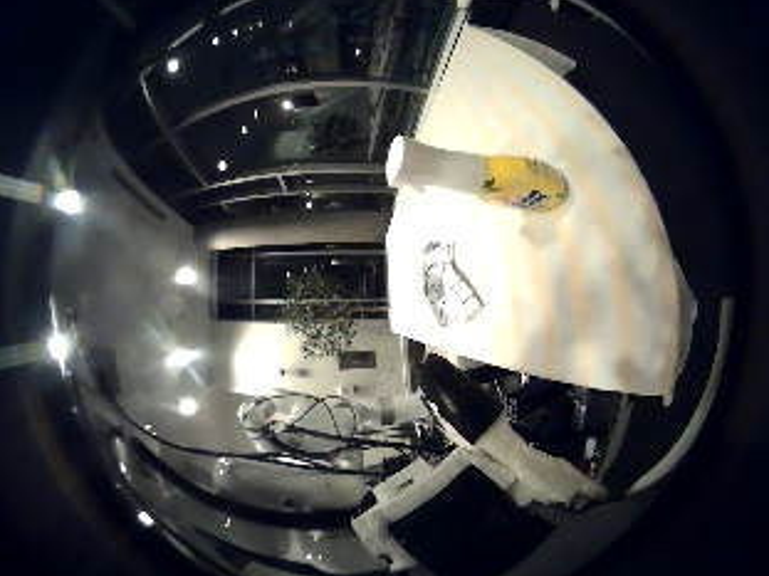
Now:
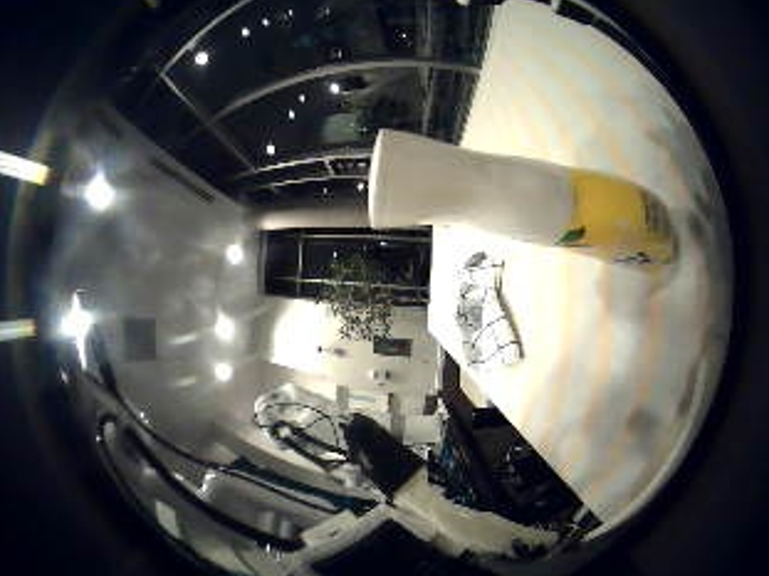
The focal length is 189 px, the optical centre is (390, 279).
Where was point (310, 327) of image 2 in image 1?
[270, 349]
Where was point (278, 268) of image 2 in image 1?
[230, 290]
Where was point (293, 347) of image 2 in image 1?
[254, 373]
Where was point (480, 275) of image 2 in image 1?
[437, 256]
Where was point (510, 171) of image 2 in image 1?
[454, 155]
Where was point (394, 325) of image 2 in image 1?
[356, 336]
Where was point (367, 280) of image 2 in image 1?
[324, 295]
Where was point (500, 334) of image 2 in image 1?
[461, 293]
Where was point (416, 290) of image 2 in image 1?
[373, 302]
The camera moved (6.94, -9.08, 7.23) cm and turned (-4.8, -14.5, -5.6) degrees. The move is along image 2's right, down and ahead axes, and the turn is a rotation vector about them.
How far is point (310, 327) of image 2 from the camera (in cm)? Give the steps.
Match in image 1: (270, 349)
Lens distortion: too large to triangulate
Estimated depth ≈ 343.1 cm
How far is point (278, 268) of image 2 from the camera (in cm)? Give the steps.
Match in image 1: (230, 290)
Lens distortion: too large to triangulate
Estimated depth ≈ 383.1 cm
